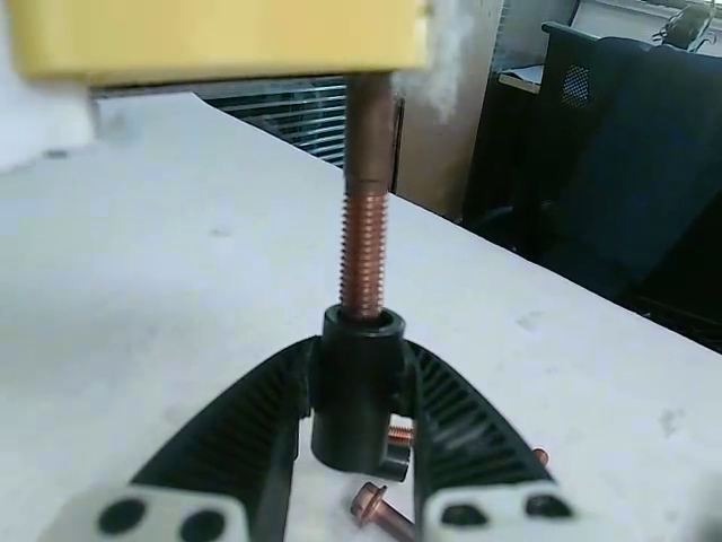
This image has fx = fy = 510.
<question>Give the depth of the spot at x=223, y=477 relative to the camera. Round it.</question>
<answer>~8 cm.</answer>
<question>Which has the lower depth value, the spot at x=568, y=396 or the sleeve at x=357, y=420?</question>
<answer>The sleeve at x=357, y=420.</answer>
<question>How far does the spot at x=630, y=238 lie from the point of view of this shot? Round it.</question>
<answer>~44 cm.</answer>
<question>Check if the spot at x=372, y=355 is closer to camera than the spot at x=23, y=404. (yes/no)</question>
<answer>Yes.</answer>
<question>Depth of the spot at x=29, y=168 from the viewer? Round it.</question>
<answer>~43 cm.</answer>
